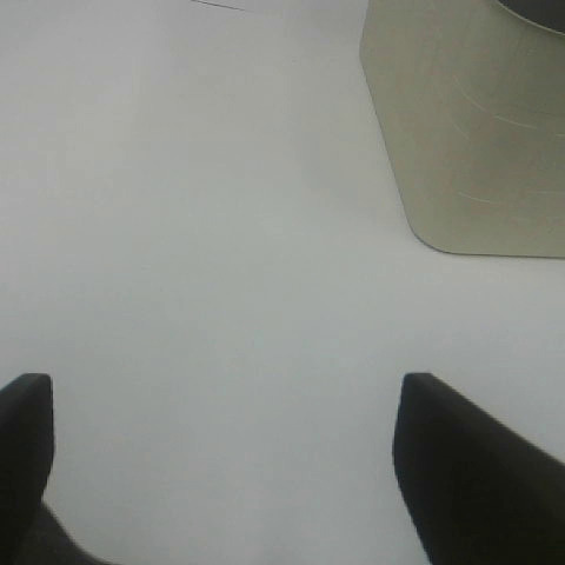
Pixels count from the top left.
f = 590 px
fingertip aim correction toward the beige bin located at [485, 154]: Right by 6.9 inches and up by 0.0 inches
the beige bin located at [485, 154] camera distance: 15.2 inches
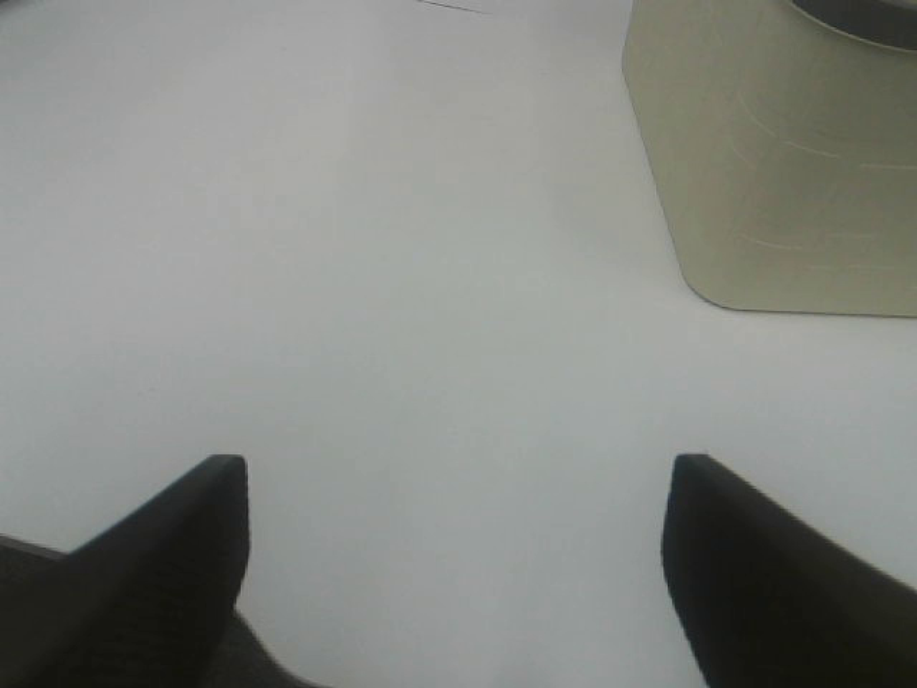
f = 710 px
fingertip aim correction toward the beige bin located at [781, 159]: Right by 6.8 inches and up by 0.6 inches
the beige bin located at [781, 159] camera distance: 14.7 inches
